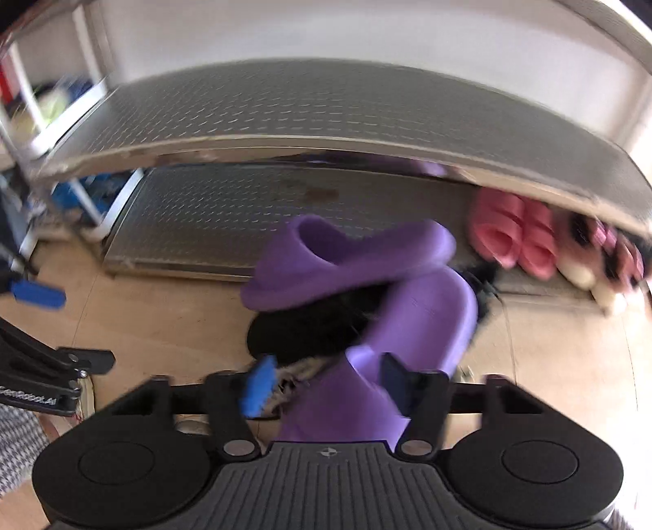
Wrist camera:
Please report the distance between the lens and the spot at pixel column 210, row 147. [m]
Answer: 0.267 metres from the camera.
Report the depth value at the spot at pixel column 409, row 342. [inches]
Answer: Depth: 10.3 inches.
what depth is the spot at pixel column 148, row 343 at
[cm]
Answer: Approximately 47.3 centimetres.
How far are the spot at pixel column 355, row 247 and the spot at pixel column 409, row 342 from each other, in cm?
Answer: They're about 12.2 centimetres apart.
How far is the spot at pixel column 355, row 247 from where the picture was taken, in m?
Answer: Its depth is about 0.329 metres.
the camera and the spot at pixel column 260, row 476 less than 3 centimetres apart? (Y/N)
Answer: N.
